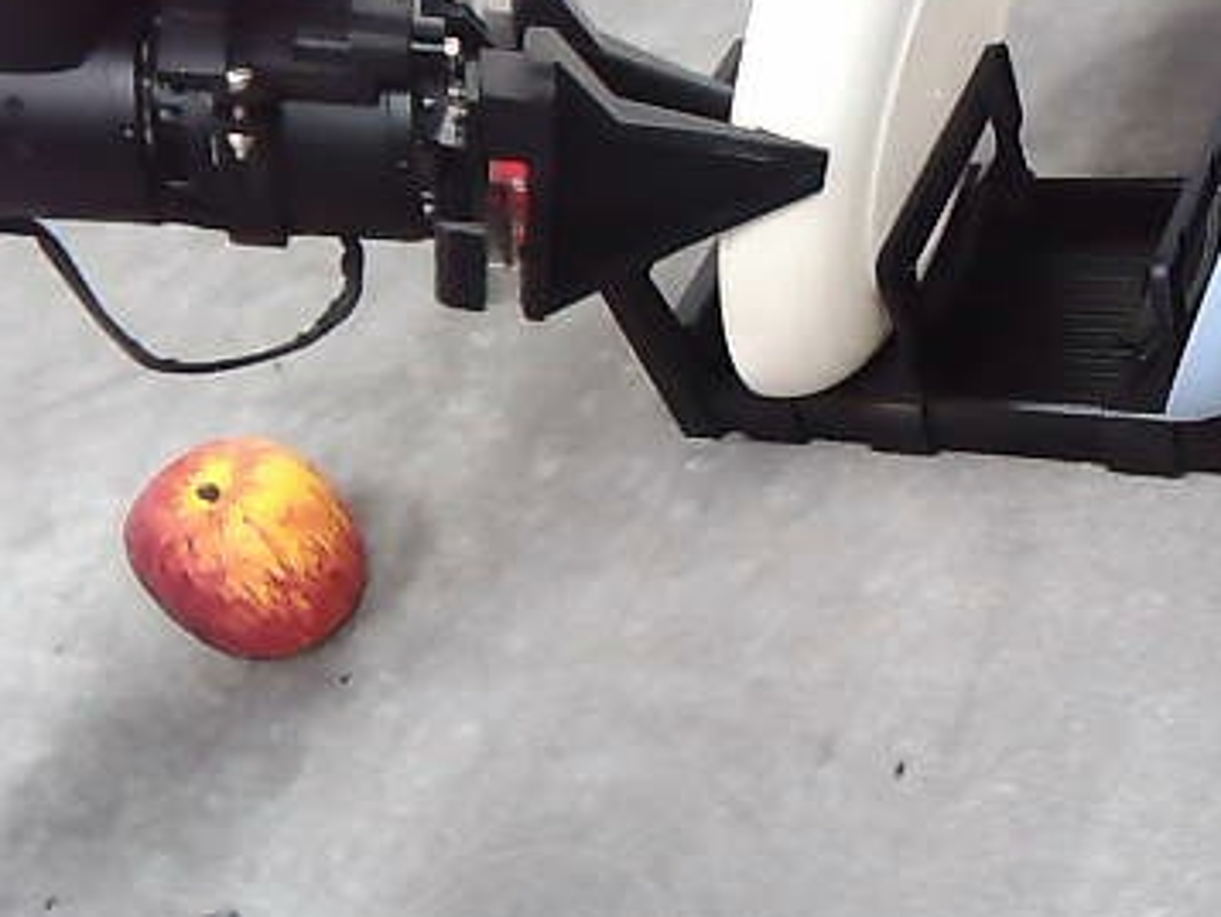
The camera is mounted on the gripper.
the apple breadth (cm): 8.0
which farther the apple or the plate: apple
